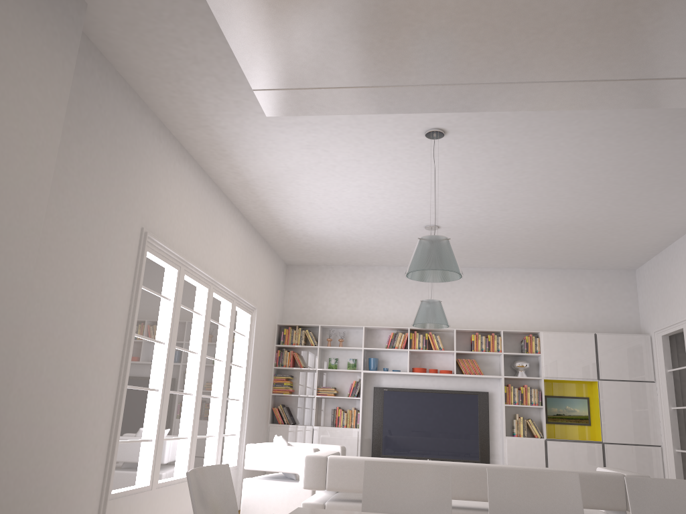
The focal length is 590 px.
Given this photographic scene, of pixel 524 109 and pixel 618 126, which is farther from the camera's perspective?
pixel 618 126

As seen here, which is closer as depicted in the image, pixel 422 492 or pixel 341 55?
pixel 422 492

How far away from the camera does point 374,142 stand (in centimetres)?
525

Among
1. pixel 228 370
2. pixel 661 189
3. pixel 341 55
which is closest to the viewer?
pixel 341 55

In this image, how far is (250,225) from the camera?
7.67 meters

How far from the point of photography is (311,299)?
946 cm

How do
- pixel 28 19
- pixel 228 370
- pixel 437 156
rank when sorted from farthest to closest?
pixel 228 370 > pixel 437 156 > pixel 28 19

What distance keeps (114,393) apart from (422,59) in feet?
10.5

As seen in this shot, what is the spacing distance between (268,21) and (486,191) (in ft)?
11.3

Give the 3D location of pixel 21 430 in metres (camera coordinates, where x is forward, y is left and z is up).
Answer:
(3.34, 1.81, -1.05)

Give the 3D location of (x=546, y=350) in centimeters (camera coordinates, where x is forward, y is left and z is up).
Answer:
(840, -289, -150)

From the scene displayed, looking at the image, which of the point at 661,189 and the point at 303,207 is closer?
the point at 661,189

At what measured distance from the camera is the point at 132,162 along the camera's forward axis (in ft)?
15.0

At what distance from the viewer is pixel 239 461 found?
23.9ft

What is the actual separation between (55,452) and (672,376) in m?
7.32

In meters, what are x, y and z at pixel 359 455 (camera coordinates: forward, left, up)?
(8.34, -0.23, -2.97)

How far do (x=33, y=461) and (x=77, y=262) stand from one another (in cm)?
122

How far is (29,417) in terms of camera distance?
134 inches

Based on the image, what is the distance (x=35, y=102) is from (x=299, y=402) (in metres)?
6.64

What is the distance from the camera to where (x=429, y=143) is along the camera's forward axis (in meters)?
5.22

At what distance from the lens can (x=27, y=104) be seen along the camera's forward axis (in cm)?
310

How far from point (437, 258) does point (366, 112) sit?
1222 millimetres

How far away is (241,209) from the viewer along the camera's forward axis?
717cm
